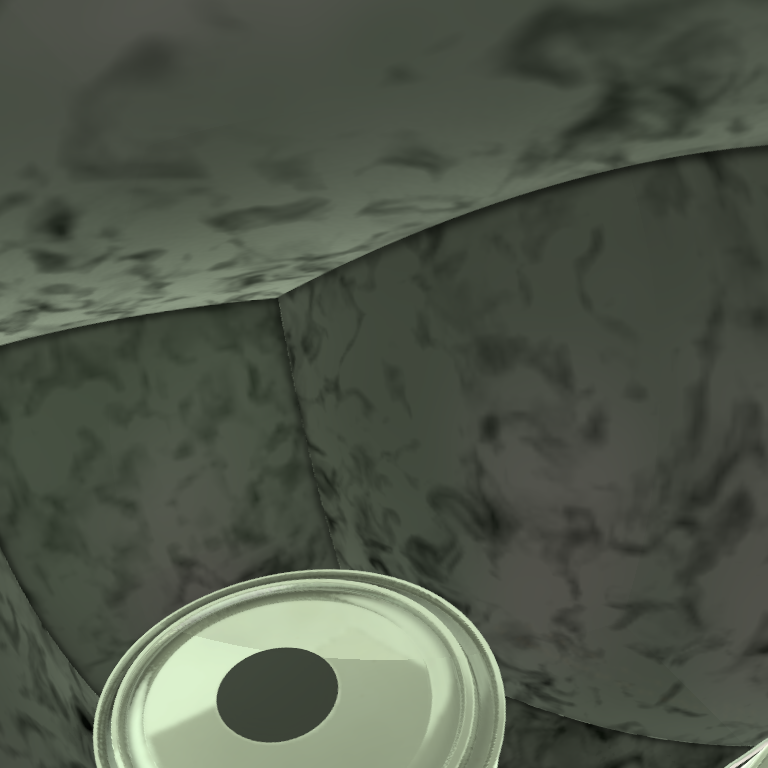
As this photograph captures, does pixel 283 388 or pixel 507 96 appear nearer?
pixel 507 96

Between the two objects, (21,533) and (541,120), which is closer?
(541,120)

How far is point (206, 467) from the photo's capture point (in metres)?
0.22

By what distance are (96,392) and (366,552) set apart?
0.22m

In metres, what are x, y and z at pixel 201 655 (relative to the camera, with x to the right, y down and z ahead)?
(-0.074, 0.110, 0.098)

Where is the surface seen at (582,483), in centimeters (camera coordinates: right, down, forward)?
(8.1, 4.1, 12.4)

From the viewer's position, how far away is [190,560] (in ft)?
0.65

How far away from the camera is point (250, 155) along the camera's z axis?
0.209ft

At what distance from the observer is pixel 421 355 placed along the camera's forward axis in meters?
0.17

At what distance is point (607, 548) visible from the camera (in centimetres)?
11.8

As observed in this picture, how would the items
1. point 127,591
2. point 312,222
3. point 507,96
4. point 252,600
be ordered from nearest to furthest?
point 507,96 → point 312,222 → point 252,600 → point 127,591

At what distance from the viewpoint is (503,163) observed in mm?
87

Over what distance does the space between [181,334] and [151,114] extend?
0.637 ft

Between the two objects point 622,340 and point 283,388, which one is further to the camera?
point 283,388

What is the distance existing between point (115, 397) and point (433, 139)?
218 mm

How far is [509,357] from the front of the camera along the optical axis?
0.14m

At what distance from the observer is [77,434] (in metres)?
0.15

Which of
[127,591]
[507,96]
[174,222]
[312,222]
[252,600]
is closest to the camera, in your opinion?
[507,96]

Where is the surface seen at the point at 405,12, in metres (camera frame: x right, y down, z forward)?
(0.003, -0.053, 0.030)

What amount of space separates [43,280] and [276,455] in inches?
7.93

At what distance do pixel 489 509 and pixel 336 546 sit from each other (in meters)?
0.17

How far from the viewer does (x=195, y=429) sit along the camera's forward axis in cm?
21.2

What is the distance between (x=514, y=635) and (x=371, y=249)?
23.5cm
